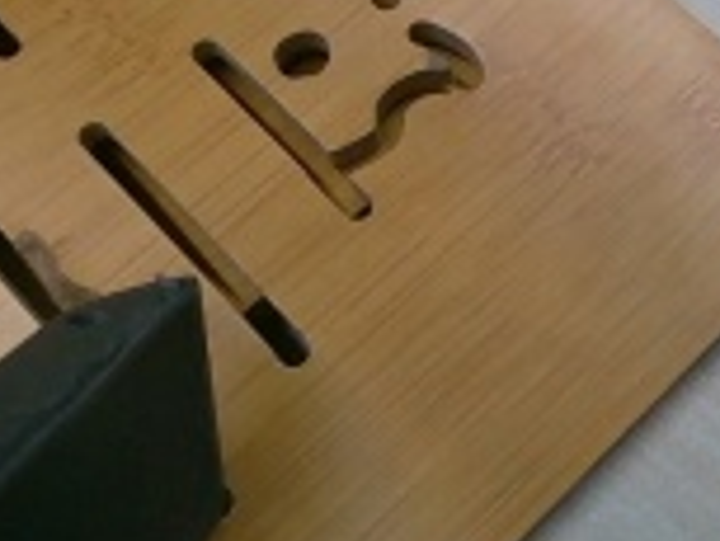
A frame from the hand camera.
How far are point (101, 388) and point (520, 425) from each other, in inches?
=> 1.8 inches
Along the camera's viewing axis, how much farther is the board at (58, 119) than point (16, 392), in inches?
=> 1.9 inches
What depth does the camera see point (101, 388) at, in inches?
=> 2.9 inches
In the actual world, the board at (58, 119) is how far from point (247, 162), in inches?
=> 0.8 inches
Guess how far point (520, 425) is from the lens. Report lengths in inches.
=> 4.0 inches
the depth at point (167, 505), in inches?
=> 3.3 inches
